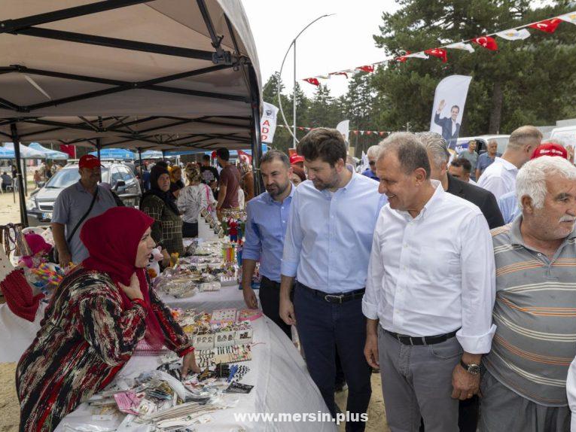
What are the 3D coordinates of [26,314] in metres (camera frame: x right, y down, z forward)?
(-2.05, 0.77, 3.10)

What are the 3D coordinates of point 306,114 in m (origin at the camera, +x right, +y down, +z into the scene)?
(3.47, -19.35, 74.83)

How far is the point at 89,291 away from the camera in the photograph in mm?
1710

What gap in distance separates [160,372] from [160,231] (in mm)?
2626

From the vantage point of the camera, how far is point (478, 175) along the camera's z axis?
10.2 meters

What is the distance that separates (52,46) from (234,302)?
2127 mm

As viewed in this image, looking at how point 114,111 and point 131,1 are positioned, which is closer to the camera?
point 131,1

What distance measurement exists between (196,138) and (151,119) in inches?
156

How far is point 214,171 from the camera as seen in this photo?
425 inches

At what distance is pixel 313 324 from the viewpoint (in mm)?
2482

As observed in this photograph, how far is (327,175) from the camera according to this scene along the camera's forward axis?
2.29 metres

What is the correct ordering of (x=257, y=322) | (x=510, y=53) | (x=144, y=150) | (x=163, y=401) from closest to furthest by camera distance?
(x=163, y=401)
(x=257, y=322)
(x=144, y=150)
(x=510, y=53)

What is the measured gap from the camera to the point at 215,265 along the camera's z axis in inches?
156

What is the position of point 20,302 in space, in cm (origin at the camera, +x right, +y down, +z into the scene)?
(-209, 68, 310)

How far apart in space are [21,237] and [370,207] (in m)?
3.41

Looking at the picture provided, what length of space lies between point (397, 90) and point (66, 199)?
68.0 ft

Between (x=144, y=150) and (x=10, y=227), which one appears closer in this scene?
(x=10, y=227)

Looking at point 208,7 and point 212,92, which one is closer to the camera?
point 208,7

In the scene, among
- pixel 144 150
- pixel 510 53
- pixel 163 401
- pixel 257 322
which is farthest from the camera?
pixel 510 53

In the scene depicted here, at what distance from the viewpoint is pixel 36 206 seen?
10.8 meters

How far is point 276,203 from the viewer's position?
2955 mm

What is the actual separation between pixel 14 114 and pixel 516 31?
9372mm

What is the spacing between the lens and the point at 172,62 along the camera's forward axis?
2.83 meters
